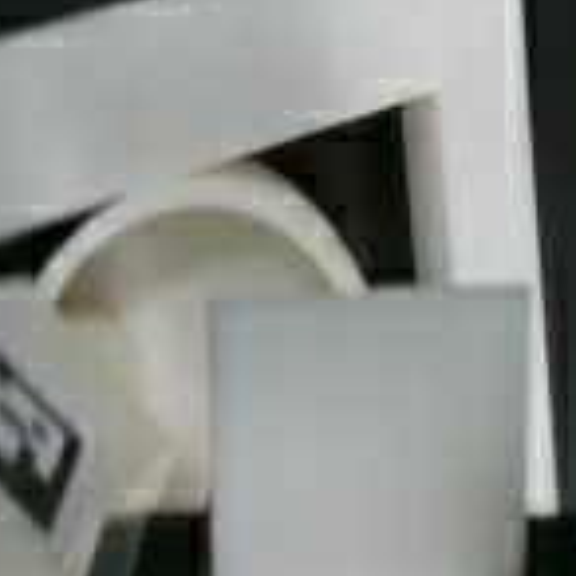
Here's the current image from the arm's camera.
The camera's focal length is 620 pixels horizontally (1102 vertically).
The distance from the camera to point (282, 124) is 0.13 m.
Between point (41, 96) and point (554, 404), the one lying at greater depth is point (554, 404).
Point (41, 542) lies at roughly 0.09 m from the camera.
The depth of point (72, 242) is 0.12 m.
